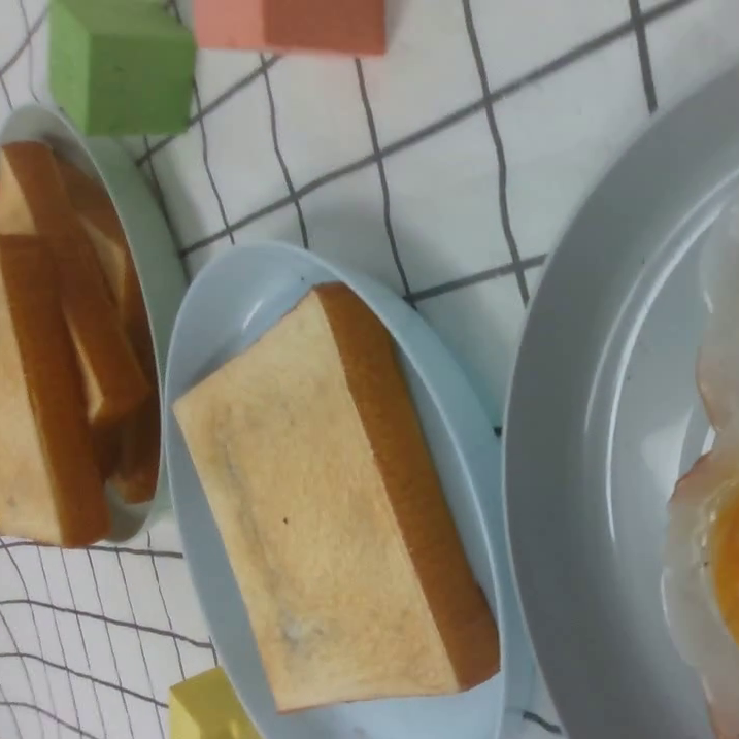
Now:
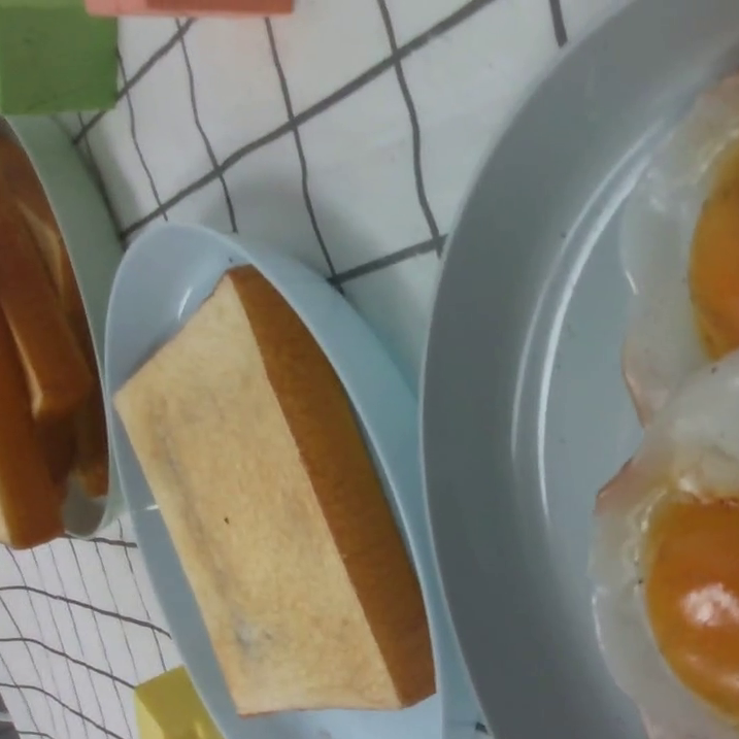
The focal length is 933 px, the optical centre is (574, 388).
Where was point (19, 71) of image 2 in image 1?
[107, 98]
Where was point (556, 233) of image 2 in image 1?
[637, 259]
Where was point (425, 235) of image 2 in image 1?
[505, 260]
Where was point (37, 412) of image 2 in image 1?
[94, 418]
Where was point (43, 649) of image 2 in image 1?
[42, 664]
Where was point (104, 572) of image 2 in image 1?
[124, 582]
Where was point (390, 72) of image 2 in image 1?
[480, 114]
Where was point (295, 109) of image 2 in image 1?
[381, 143]
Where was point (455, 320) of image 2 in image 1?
[541, 332]
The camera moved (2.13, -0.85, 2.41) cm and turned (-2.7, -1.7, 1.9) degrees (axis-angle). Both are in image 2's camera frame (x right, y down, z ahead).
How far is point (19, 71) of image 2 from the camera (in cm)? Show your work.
In image 1: (107, 98)
Lens distortion: small
Corrected for the turn = (107, 98) rotated by (2.7, 1.7, -1.9) degrees = (124, 69)
Parallax in x = 124 - 19 = 105 px
Pixels from centre = 124 - 574 = -450 px
Depth = (focal length · move right - pixels from centre · move ahead) / parallax = (933 · 2.13 - (-450) · 2.41) / 105 = (1987.29 - (-1084.5)) / 105 = 3071.79 / 105 = 29.3 cm
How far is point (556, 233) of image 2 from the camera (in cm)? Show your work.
In image 1: (637, 259)
Lens distortion: small
Corrected for the turn = (637, 259) rotated by (2.7, 1.7, -1.9) degrees = (660, 211)
Parallax in x = 660 - 556 = 104 px
Pixels from centre = 660 - 574 = 86 px
Depth = (focal length · move right - pixels from centre · move ahead) / parallax = (933 · 2.13 - 86 · 2.41) / 104 = (1987.29 - 207.26) / 104 = 1780.03 / 104 = 17.1 cm
